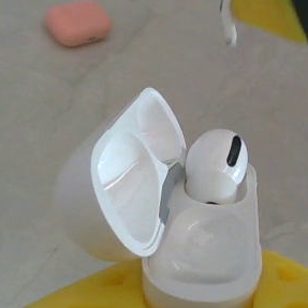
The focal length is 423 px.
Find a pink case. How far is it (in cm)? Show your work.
Pixel: (78, 23)
Edge pixels: (46, 29), (110, 18)
Size in the image = √((110 - 46)² + (29 - 18)²) = 65 px
True size ≈ 6.1 cm
Depth = focal length · true size / size in the image = 423 · 6.1 / 65 = 39.7 cm
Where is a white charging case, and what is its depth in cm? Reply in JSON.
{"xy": [201, 240], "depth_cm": 7.9}
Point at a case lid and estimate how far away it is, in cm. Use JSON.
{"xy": [126, 175], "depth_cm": 8.0}
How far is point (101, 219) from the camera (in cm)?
6.4
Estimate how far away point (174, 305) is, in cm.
6.6
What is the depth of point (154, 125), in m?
0.11
